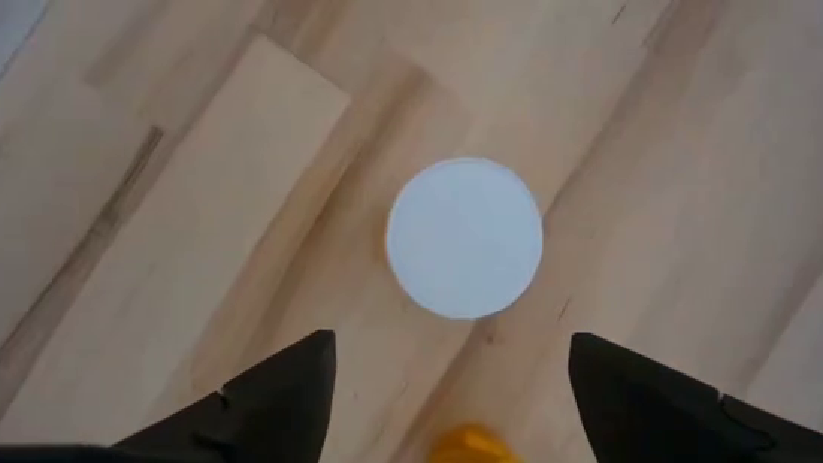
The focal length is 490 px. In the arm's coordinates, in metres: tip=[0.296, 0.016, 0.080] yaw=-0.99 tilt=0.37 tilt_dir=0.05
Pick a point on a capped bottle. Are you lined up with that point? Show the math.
Capped bottle: at (465, 238)
Spot straight below the gripper: (402, 316)
Offset right in the picture ≈ 0.009 m
Offset up in the picture ≈ 0.028 m
Picture right, in the arm's axes = (cos(yaw), sin(yaw)) = (cos(-0.99), sin(-0.99)) = (0.549, -0.836)
Picture up, in the arm's axes = (-sin(yaw), cos(yaw)) = (0.836, 0.549)
Move = offset right × picture right + offset up × picture up = 0.009 × (0.549, -0.836) + 0.028 × (0.836, 0.549) = (0.028, 0.008) m
Goal = tip + move = (0.296, 0.016) + (0.028, 0.008) = (0.324, 0.024) m
Distance to move = √(0.028² + 0.008²) = 0.029 m
Lined up (within 0.02 m)? 0.029 ≥ 0.02, so no
